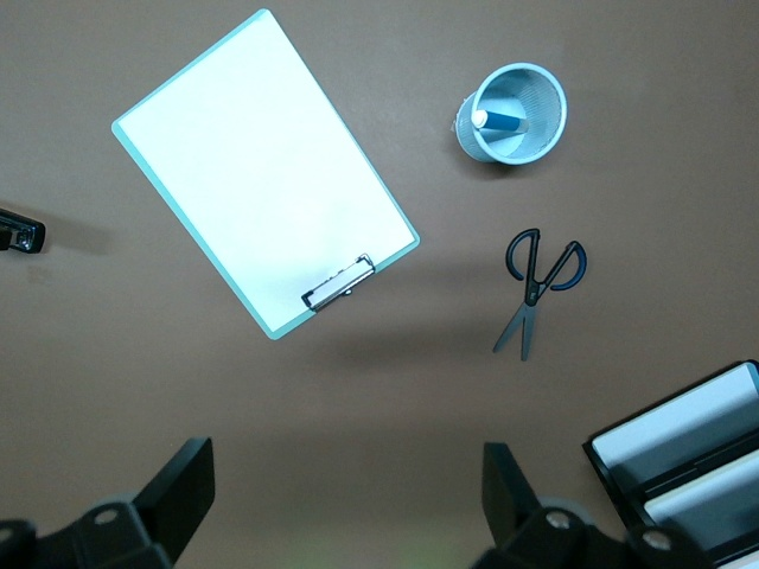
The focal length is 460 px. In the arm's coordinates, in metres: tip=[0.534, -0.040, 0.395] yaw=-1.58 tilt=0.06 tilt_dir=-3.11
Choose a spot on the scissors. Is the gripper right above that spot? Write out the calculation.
Scissors: pixel (534, 287)
Going straight down, the gripper lands at: (369, 277)
Offset right in the picture ≈ 0.199 m
Offset up in the picture ≈ -0.014 m
Picture right, in the arm's axes = (cos(yaw), sin(yaw)) = (cos(-1.58), sin(-1.58)) = (-0.009, -1.000)
Picture up, in the arm's axes = (-sin(yaw), cos(yaw)) = (1.000, -0.009)
Move = offset right * picture right + offset up * picture up = 0.199 * (-0.009, -1.000) + (-0.014) * (1.000, -0.009) = (-0.016, -0.199) m
Target = tip + move = (0.534, -0.040) + (-0.016, -0.199) = (0.518, -0.239) m
Distance to move = sqrt((-0.016)^2 + (-0.199)^2) = 0.200 m
Lined up (within 0.02 m)? 0.200 >= 0.02, so no
